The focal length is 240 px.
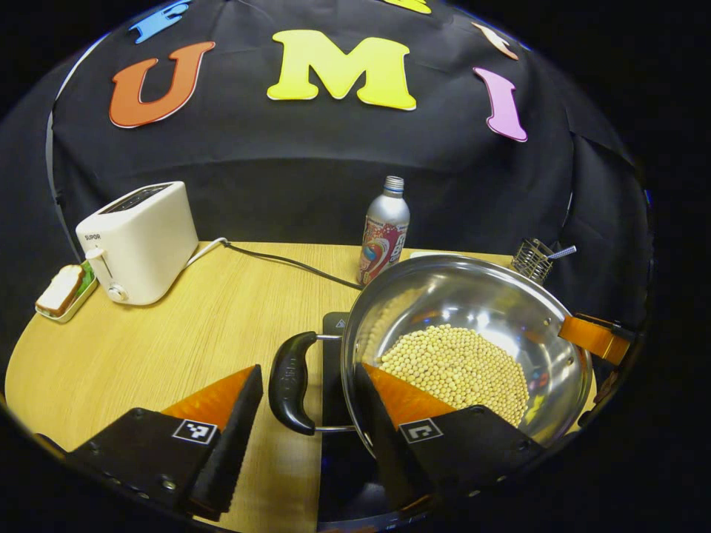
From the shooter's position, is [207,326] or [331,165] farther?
[331,165]

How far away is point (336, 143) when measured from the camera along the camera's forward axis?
464mm

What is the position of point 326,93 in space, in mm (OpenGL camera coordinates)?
(-39, 437, -392)

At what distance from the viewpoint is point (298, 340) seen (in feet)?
0.473

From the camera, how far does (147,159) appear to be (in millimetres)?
347

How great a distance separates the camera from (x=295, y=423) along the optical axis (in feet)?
0.289

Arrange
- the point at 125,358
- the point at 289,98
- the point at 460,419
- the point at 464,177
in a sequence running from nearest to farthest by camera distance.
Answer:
the point at 460,419
the point at 125,358
the point at 289,98
the point at 464,177

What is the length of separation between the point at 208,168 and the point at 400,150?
0.445 m

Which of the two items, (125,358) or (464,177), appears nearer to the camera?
(125,358)

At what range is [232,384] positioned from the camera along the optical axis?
0.341 feet

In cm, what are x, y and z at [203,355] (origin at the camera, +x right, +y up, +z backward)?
(-16.9, -11.7, -21.1)

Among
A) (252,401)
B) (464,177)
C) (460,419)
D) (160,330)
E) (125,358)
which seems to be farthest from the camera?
(464,177)

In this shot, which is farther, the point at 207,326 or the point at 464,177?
the point at 464,177

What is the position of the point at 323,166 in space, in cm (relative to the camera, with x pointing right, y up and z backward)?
(-6.4, 25.5, -48.7)

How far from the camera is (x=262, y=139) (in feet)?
1.394

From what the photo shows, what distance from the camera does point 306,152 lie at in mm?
464

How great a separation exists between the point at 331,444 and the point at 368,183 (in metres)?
0.544

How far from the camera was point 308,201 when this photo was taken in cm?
52.7

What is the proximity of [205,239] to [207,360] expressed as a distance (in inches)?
16.91

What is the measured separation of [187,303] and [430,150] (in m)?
0.605

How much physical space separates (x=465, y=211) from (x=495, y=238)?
0.149 m

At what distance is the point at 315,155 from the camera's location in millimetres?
470

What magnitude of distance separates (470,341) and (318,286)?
23.4cm
